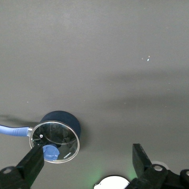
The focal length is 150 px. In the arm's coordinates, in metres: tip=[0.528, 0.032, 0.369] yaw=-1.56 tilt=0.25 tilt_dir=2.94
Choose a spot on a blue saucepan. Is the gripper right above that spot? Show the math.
Blue saucepan: at (65, 118)
Where the gripper would land: (100, 78)
Offset right in the image ≈ -0.121 m
Offset up in the image ≈ -0.133 m
Image right, in the arm's axes = (cos(yaw), sin(yaw)) = (cos(-1.56), sin(-1.56)) = (0.011, -1.000)
Image up, in the arm's axes = (-sin(yaw), cos(yaw)) = (1.000, 0.011)
Move = offset right × image right + offset up × image up = -0.121 × (0.011, -1.000) + (-0.133) × (1.000, 0.011) = (-0.134, 0.120) m
Goal = tip + move = (0.528, 0.032) + (-0.134, 0.120) = (0.394, 0.152) m
Length of the move = √((-0.134)² + 0.120²) = 0.180 m
Lined up (within 0.02 m)? 0.180 ≥ 0.02, so no
